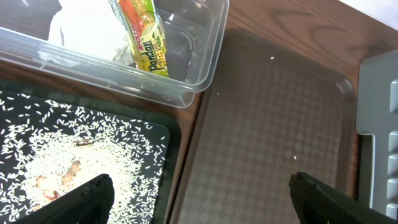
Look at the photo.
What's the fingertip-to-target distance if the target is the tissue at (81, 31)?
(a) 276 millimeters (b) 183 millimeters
a
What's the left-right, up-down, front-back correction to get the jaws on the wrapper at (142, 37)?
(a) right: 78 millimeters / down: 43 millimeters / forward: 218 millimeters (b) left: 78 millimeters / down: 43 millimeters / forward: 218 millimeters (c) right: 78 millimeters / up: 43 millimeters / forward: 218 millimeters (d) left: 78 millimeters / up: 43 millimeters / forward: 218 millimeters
d
